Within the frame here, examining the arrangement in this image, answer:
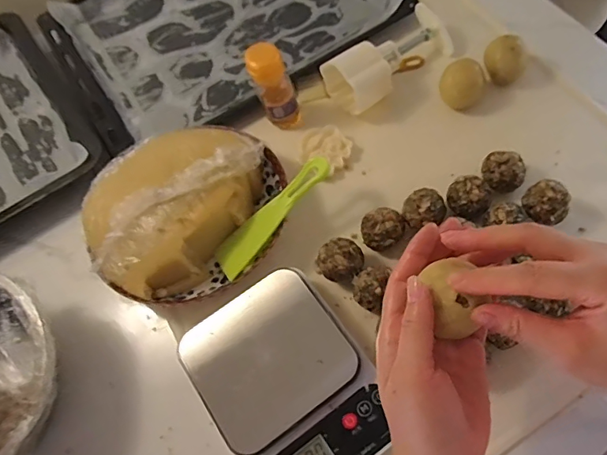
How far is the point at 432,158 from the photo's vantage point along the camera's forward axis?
47.1 centimetres

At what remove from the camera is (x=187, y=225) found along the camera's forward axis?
424 millimetres

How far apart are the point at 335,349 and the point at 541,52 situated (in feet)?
1.330

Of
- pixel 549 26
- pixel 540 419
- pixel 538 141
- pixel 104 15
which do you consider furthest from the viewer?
pixel 104 15

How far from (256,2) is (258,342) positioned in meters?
0.457

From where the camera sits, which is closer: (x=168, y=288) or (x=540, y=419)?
(x=540, y=419)

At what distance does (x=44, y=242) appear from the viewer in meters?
0.510

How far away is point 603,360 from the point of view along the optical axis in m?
0.224

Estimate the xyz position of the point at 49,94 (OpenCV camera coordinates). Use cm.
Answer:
(-27.5, -14.4, 58.0)

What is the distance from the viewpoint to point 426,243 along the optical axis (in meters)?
0.293

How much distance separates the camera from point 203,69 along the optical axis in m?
0.591

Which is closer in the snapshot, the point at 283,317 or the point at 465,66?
the point at 283,317

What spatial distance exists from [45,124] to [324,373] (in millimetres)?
448

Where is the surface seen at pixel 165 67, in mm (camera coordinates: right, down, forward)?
(-158, -189, 602)

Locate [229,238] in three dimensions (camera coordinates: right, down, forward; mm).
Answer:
(-66, 12, 448)

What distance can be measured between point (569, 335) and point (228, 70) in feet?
1.600

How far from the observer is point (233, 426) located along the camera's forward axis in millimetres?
356

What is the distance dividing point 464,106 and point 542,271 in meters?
0.293

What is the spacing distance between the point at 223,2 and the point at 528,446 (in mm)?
622

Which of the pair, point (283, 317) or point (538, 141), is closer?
point (283, 317)

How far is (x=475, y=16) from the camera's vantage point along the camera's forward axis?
55.2 cm

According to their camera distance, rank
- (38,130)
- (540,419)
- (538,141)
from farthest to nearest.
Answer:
(38,130) → (538,141) → (540,419)

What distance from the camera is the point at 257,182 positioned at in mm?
463
